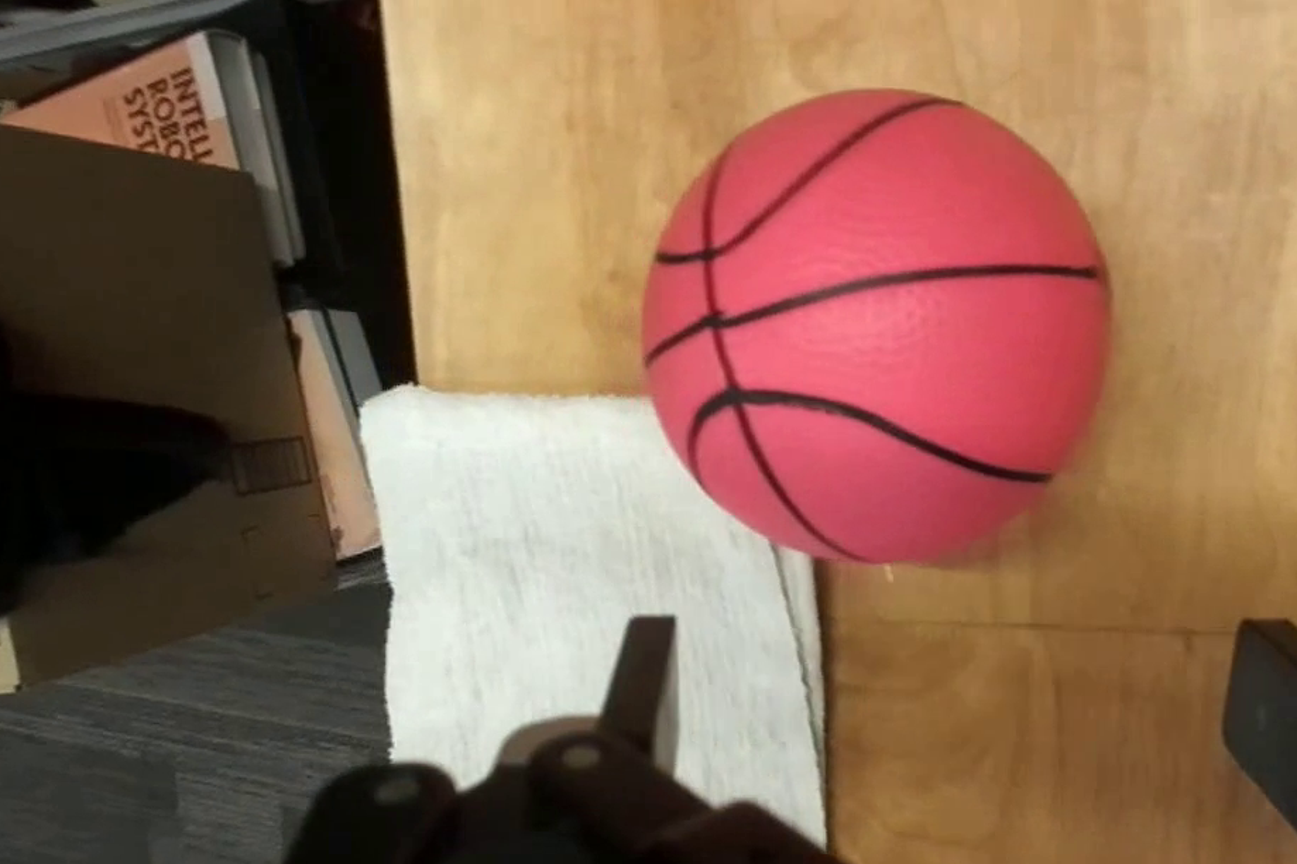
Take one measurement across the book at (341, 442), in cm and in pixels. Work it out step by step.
Physical size ≈ 19.5 cm
Edges: (316, 308), (362, 552)
Size in pixels = √((362 − 316)² + (552 − 308)²) = 248 px
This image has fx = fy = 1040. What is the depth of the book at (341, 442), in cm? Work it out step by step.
Depth = focal length × physical size / size in pixels = 1040 × 19.5 / 248 = 81.8 cm
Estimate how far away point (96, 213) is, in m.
0.669
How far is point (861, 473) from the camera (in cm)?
22.6
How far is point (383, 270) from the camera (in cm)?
87.6
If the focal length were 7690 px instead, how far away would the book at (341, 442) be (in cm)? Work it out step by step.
Depth = focal length × physical size / size in pixels = 7690 × 19.5 / 248 = 604.7 cm
